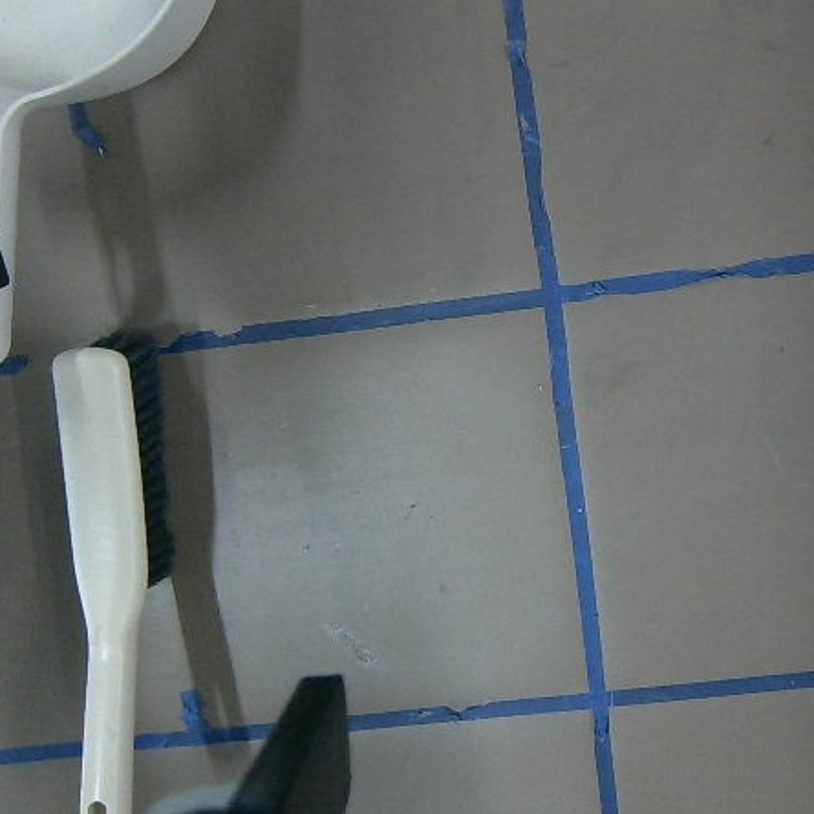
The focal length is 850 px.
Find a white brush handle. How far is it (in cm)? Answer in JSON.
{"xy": [90, 375], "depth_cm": 42.8}
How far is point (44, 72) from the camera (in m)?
0.460
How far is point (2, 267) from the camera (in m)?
0.363
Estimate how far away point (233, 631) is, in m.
0.505
